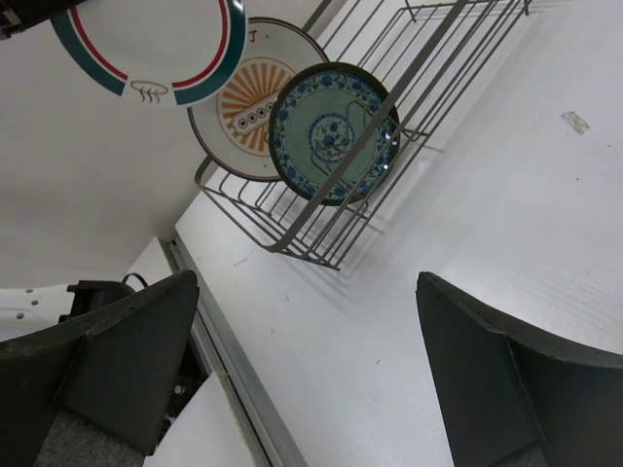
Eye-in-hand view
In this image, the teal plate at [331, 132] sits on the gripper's right.
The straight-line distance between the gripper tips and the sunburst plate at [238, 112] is 39.1 centimeters.
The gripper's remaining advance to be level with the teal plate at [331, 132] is 27.1 centimeters.
